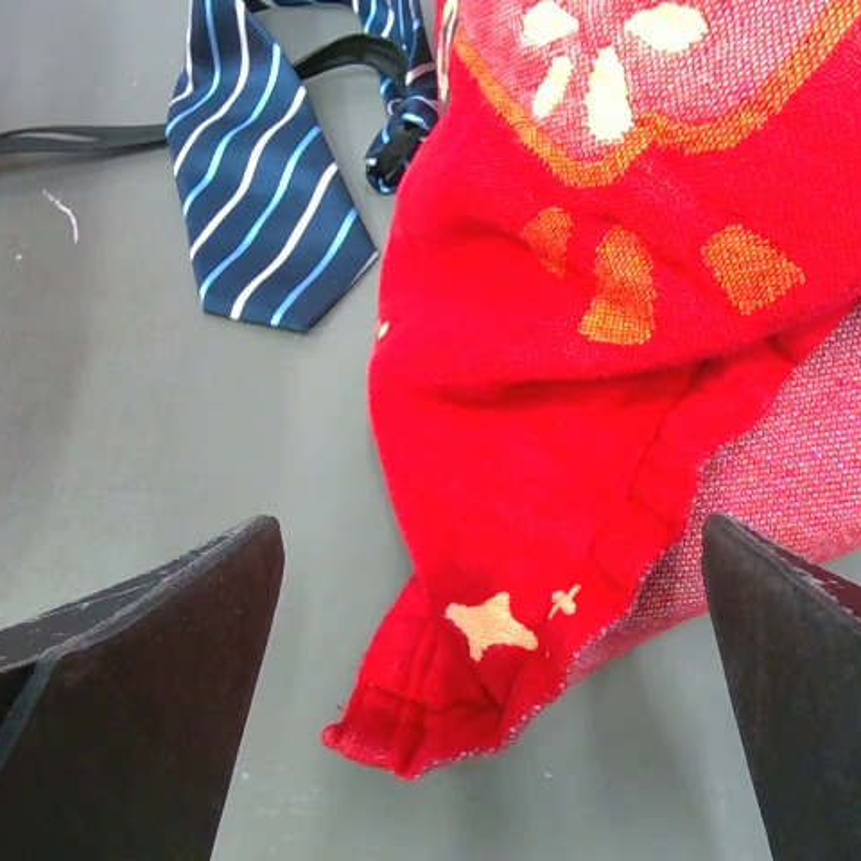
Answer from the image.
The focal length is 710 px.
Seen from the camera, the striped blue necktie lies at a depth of 29 cm.
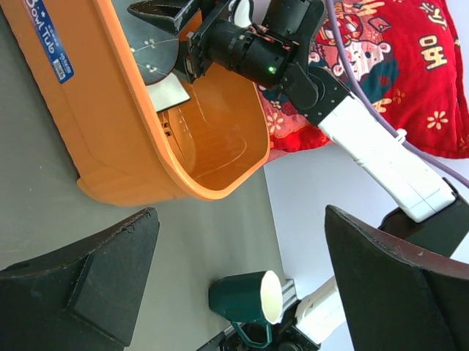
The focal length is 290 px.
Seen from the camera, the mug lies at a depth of 46 cm.
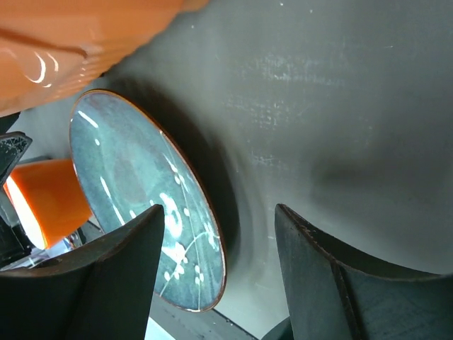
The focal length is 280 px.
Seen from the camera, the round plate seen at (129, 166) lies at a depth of 26 cm.
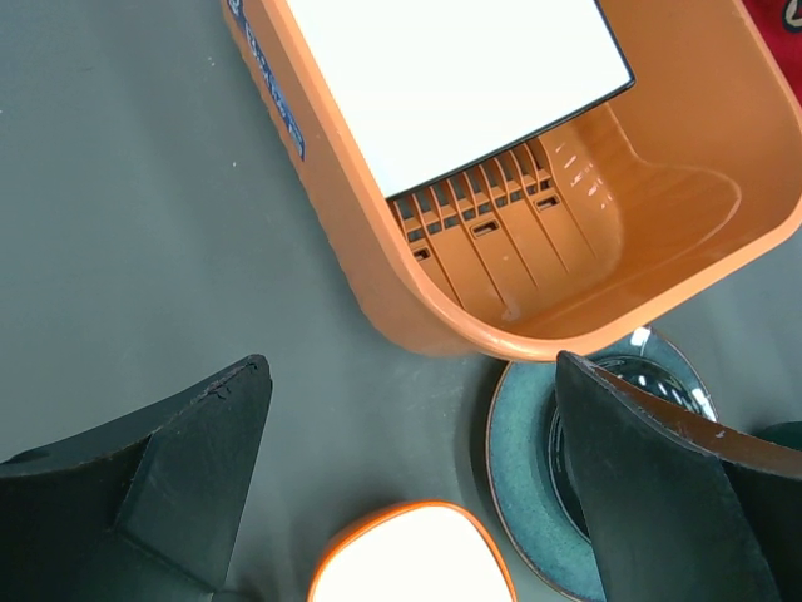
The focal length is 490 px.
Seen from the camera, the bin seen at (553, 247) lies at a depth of 39 cm.
